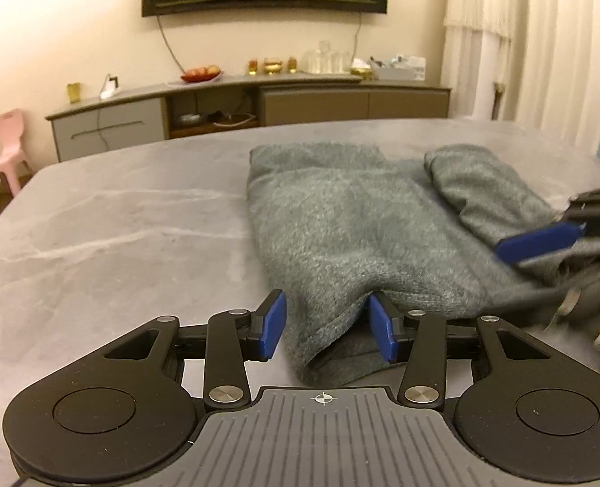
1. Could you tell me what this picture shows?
A robot gripper reaches towards a piece of grey fabric on a table, with part of another gripper at the right and a long cabinet against the wall behind.
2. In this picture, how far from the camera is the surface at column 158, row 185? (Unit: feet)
~1.3 ft
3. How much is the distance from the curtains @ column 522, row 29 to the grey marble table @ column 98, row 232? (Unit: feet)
~7.7 ft
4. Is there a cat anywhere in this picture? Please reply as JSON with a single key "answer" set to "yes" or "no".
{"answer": "no"}
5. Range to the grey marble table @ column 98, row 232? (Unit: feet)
~1.0 ft
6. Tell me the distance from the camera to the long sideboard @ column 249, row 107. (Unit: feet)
~5.6 ft
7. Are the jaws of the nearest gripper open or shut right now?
The gripper is open, with a gap between its two blue-tipped fingers.
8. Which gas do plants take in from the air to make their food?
Carbon dioxide
